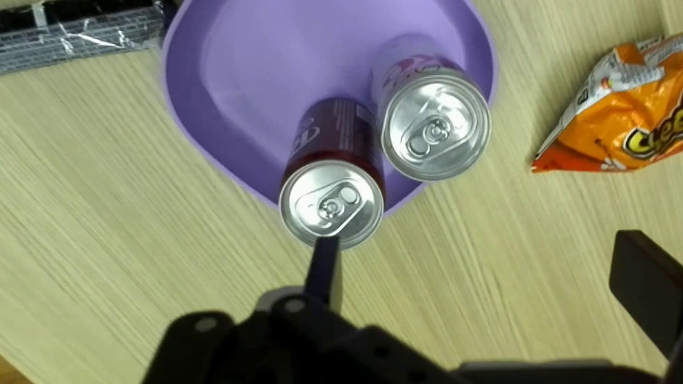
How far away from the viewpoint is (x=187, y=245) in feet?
1.32

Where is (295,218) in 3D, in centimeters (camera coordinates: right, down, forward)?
(-2.3, 1.3, 25.7)

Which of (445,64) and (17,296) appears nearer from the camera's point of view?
(445,64)

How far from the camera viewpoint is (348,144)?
264 millimetres

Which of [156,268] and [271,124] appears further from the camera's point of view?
[156,268]

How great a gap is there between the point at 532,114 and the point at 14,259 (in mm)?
409

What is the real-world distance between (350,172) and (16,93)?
0.822 feet

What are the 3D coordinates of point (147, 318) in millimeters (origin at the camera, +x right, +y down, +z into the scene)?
(-162, 106, 436)

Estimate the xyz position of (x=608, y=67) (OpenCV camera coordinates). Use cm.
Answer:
(16.7, -7.8, 30.3)

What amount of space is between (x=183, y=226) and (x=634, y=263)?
32.9 cm

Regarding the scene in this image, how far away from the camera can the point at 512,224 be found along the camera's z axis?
0.38 metres

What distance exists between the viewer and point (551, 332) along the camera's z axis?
1.413ft

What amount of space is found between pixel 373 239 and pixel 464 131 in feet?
0.56

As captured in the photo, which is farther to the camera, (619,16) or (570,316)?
(570,316)

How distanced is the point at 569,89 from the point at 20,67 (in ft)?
1.16

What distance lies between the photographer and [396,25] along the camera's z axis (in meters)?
0.32

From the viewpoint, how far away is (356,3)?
0.32 m

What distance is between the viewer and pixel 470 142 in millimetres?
243

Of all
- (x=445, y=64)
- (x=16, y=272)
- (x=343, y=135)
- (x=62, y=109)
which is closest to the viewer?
(x=445, y=64)

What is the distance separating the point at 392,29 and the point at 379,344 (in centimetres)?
26.7

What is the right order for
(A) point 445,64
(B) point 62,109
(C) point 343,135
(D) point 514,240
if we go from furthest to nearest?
(D) point 514,240 → (B) point 62,109 → (C) point 343,135 → (A) point 445,64

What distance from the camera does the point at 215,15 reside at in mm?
322

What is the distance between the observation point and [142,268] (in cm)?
41.4
